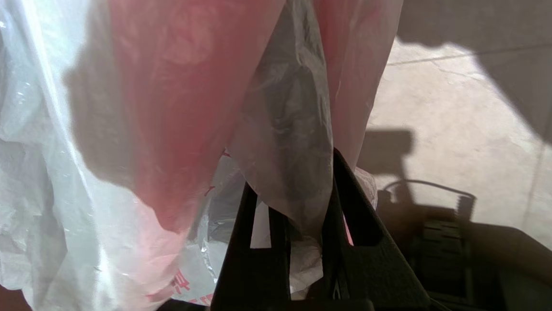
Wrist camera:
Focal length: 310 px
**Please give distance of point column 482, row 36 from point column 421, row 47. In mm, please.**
About 62 millimeters.

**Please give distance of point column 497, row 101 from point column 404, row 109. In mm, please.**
About 106 millimeters.

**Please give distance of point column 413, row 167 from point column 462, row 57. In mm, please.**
About 170 millimeters.

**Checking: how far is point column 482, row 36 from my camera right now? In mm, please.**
About 343 millimeters from the camera.

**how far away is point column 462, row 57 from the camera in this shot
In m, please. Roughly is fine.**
It's 0.36 meters away.

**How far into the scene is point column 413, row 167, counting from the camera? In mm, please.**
467 millimeters.

